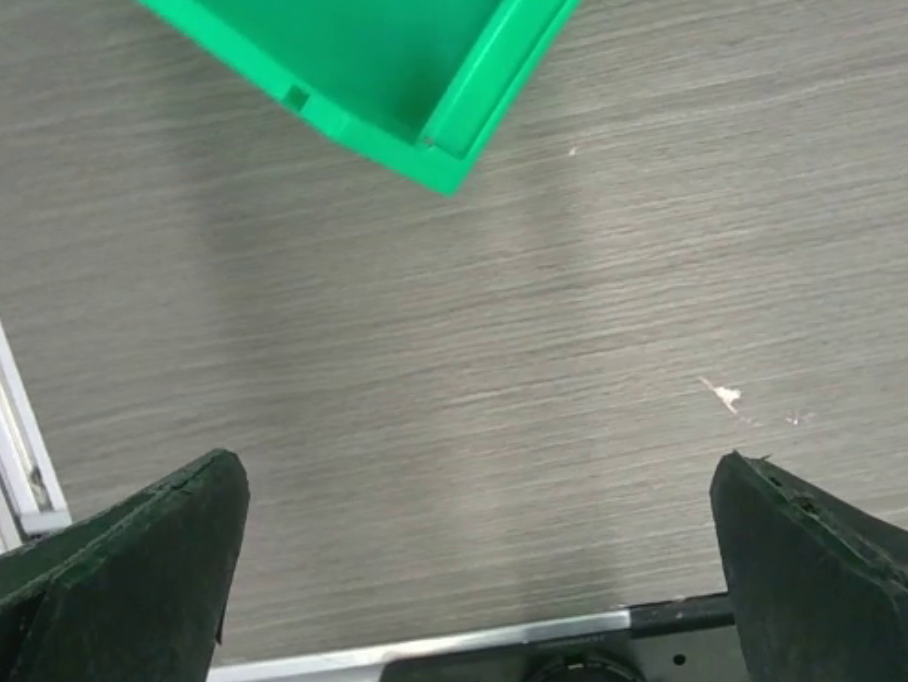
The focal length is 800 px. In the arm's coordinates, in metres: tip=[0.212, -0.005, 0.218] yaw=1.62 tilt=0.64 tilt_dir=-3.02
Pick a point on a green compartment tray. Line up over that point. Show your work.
Green compartment tray: at (384, 23)
Where the gripper would land: (519, 300)
Error right in the image ≈ -0.055 m
Error up in the image ≈ 0.114 m
Image right, in the arm's axes = (cos(yaw), sin(yaw)) = (cos(1.62), sin(1.62)) = (-0.049, 0.999)
Image up, in the arm's axes = (-sin(yaw), cos(yaw)) = (-0.999, -0.049)
Move = error right × image right + error up × image up = -0.055 × (-0.049, 0.999) + 0.114 × (-0.999, -0.049) = (-0.111, -0.061) m
Target = tip + move = (0.212, -0.005) + (-0.111, -0.061) = (0.101, -0.066) m
Distance to move = √((-0.111)² + (-0.061)²) = 0.127 m
Lined up before moving (within 0.02 m)? 0.127 ≥ 0.02, so no
